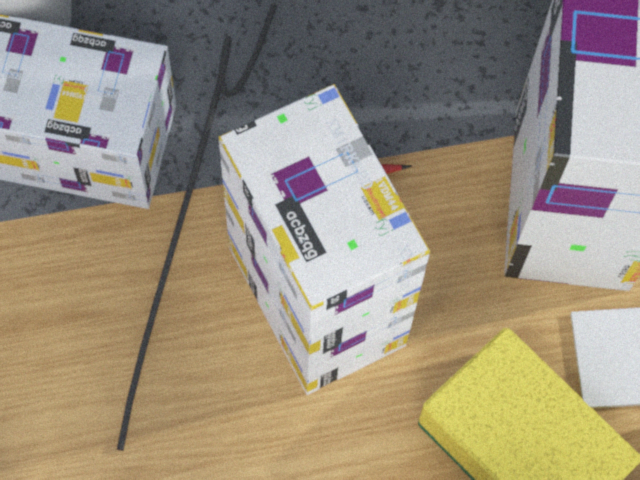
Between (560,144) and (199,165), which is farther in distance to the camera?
(199,165)

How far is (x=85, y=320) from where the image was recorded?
0.854 meters

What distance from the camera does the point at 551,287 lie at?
0.867 metres

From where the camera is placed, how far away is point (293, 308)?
2.455 feet

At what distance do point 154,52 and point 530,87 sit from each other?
8.02 inches

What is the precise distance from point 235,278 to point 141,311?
5.5 centimetres

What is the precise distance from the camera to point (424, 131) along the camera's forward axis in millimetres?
899

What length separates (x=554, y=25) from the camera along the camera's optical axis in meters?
0.760

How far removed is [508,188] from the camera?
0.887 m

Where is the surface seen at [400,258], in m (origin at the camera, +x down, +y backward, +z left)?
(0.008, -0.708, -0.037)

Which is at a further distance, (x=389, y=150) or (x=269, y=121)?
(x=389, y=150)

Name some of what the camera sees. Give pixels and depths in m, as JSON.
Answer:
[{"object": "box", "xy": [321, 237], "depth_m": 0.711}]

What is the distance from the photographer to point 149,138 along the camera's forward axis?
83.4 centimetres

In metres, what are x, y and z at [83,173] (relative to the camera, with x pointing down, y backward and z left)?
(-0.036, -0.846, 0.129)

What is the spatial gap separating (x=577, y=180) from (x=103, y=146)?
248 millimetres

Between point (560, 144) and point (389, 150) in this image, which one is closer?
point (560, 144)

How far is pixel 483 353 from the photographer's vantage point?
811 millimetres

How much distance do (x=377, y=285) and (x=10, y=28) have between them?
0.860ft
